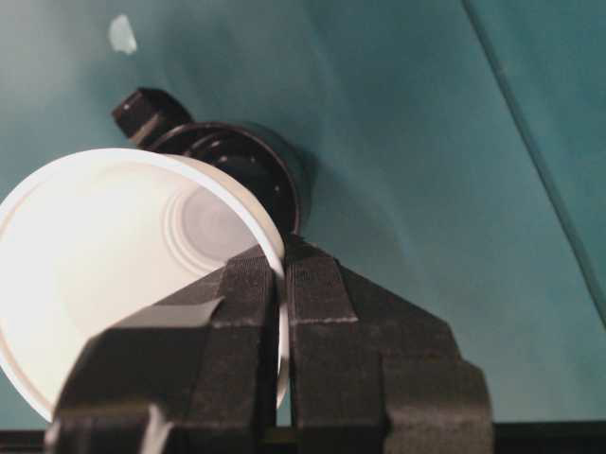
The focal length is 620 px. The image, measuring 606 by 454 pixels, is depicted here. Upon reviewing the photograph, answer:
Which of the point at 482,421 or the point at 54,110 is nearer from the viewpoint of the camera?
the point at 482,421

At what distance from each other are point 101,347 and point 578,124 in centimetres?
26.9

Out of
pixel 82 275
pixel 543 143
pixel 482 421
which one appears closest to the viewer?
pixel 482 421

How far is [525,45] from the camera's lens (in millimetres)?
286

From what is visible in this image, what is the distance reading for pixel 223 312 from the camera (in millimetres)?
98

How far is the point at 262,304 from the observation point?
0.341 ft

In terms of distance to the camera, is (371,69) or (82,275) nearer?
(82,275)

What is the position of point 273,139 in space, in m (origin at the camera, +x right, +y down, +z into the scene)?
(-0.012, -0.043, 0.272)

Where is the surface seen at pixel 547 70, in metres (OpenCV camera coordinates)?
(0.116, -0.077, 0.287)

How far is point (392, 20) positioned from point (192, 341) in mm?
243

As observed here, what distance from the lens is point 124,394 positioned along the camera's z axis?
0.255 ft

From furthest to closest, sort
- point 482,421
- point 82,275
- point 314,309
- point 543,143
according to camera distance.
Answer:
point 543,143 > point 82,275 > point 314,309 > point 482,421

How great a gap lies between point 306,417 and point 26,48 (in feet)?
0.985

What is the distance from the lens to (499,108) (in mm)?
293

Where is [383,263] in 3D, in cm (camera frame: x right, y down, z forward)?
(4.3, 1.4, 31.4)

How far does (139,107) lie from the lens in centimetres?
25.2

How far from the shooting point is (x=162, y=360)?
81 millimetres

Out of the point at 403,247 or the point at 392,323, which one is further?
the point at 403,247

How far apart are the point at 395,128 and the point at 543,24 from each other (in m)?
0.081

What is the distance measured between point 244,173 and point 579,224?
164mm

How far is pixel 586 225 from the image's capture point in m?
0.299

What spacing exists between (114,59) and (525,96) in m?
0.202

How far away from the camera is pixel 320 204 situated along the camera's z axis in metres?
0.313
